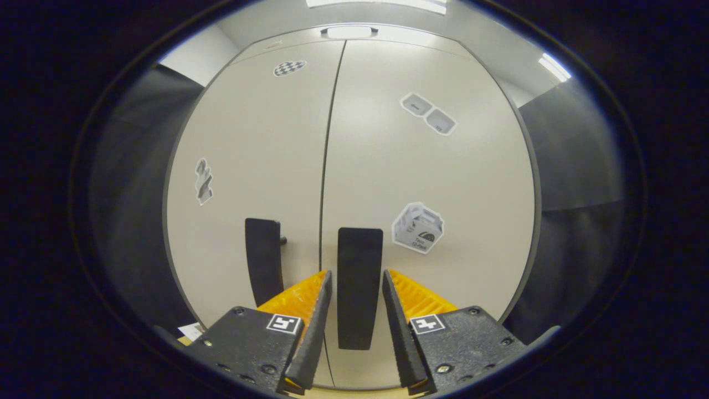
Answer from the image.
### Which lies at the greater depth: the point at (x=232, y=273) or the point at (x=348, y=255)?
The point at (x=232, y=273) is the more distant one.

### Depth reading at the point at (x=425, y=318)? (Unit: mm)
About 65 millimetres from the camera.

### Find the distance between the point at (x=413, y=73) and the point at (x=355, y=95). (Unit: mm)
Around 89 millimetres.

